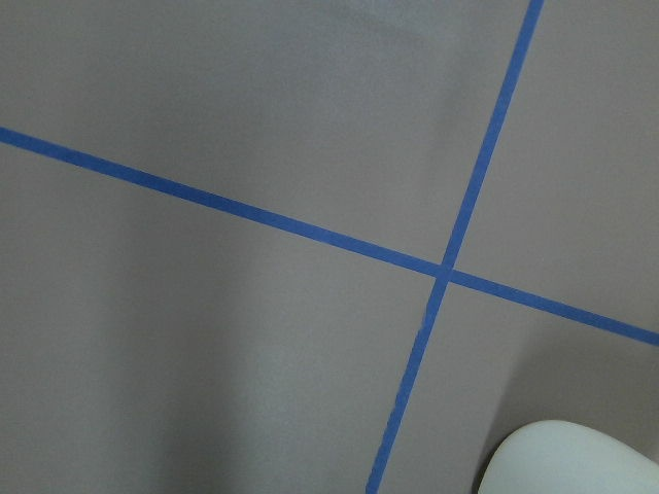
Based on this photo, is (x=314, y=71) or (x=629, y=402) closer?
(x=314, y=71)

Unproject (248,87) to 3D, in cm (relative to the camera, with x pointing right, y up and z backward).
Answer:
(-5.8, 11.1, -33.7)

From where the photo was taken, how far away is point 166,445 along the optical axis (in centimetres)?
35.3

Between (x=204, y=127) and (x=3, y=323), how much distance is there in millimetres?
200

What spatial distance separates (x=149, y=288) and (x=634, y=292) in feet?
1.215

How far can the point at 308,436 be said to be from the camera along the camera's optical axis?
1.187 ft

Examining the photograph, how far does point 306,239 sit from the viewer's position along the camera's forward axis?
1.145 ft

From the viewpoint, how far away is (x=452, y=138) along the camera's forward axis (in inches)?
13.82

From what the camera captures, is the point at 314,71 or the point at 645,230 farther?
the point at 645,230

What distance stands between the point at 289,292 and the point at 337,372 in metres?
0.071

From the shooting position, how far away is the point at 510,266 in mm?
363

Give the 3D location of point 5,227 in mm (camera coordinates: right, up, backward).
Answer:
(-227, 12, -332)

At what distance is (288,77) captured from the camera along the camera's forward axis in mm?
338

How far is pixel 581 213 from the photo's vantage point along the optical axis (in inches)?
14.34

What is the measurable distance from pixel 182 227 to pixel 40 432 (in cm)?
18.2

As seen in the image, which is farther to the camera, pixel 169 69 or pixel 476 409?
pixel 476 409

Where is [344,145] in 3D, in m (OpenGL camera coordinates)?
(0.010, 0.072, -0.345)

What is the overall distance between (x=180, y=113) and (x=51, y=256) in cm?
13.6

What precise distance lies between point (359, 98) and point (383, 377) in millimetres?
208

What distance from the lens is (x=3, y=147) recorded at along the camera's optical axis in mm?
327

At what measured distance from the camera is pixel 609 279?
37.1 cm
